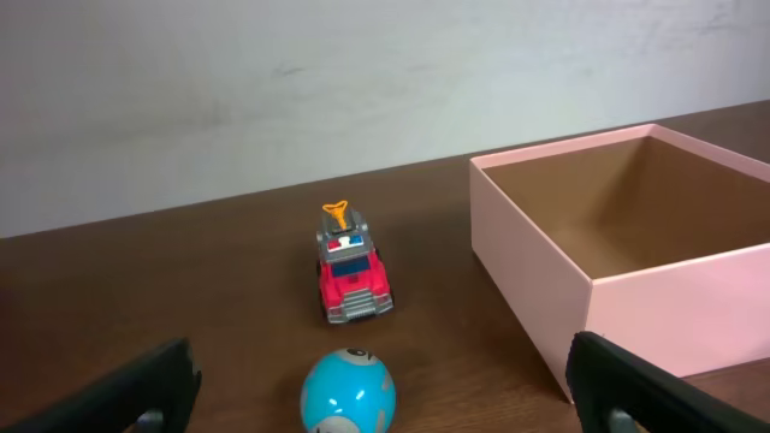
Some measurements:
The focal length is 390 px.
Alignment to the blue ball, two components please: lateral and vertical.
left 0.9 inches, then down 4.7 inches
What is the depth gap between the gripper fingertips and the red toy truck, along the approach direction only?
8.1 inches
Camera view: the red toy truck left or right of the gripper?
left
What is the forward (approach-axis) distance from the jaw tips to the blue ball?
3.4 inches
